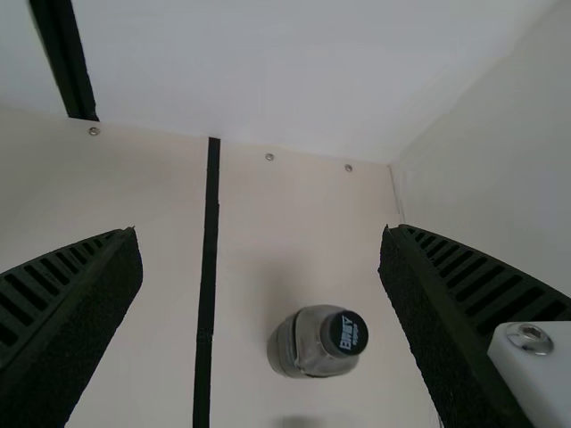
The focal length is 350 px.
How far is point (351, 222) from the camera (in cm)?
55.9
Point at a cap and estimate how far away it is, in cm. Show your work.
Location: (343, 329)
Endpoints: (321, 337), (366, 330)
Size in the image = √((366 - 321)² + (337 - 330)²) = 46 px
Actual size ≈ 4.1 cm
Distance from the camera = focal length × actual size / size in the image = 350 × 4.1 / 46 = 31.2 cm
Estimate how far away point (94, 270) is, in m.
0.09
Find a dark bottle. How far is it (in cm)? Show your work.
Location: (319, 342)
Endpoints: (318, 305), (318, 376)
Size in the image = 376 - 305 = 71 px
Actual size ≈ 6.5 cm
Distance from the camera = focal length × actual size / size in the image = 350 × 6.5 / 71 = 32.0 cm
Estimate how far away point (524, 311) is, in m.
0.07
